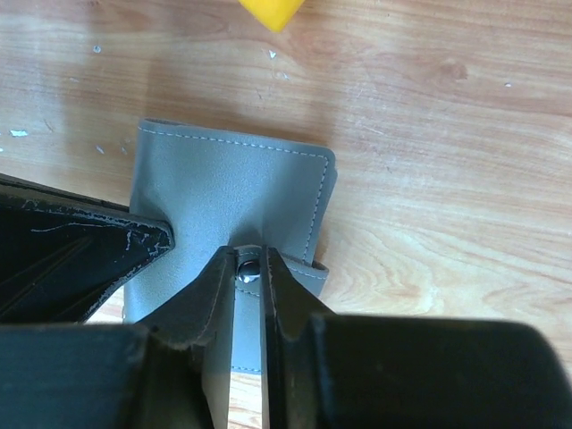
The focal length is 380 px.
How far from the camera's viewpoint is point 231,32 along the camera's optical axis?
13.8cm

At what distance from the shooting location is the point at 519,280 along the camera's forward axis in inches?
6.58

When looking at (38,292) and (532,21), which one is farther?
(532,21)

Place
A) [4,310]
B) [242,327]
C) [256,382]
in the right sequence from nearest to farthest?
1. [4,310]
2. [242,327]
3. [256,382]

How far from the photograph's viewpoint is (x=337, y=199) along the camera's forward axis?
159 millimetres

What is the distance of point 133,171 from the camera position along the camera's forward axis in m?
0.148

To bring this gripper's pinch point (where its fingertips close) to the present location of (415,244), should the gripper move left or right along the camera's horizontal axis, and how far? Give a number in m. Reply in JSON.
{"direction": "right", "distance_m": 0.075}

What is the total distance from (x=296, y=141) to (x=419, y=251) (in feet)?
0.226

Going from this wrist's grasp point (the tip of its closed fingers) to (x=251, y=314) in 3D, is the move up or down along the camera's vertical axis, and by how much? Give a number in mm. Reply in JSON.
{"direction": "down", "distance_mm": 25}

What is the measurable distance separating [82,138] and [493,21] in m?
0.160

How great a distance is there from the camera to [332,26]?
136mm

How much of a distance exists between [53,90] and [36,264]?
0.080m

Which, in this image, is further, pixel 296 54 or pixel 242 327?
pixel 242 327

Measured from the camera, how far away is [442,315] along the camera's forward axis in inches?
6.91

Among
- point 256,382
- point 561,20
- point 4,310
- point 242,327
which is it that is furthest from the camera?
point 256,382

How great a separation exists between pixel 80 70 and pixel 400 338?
16.0 centimetres

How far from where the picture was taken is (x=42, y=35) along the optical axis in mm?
141

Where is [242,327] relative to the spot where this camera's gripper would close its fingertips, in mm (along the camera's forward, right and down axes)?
(17, 3, 32)

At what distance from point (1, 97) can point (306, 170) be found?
5.24 inches

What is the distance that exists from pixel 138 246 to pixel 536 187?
151 millimetres

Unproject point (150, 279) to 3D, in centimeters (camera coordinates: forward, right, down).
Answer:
(15.8, -5.8, 2.8)

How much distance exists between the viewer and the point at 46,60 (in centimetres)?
14.4

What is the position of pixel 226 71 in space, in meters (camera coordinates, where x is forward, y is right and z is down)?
(0.143, -0.023, -0.054)

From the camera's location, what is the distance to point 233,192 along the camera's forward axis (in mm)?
145

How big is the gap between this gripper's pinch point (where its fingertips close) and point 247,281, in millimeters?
13

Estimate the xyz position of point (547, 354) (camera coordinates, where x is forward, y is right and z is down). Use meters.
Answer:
(0.035, 0.022, 0.012)

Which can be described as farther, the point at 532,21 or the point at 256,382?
the point at 256,382
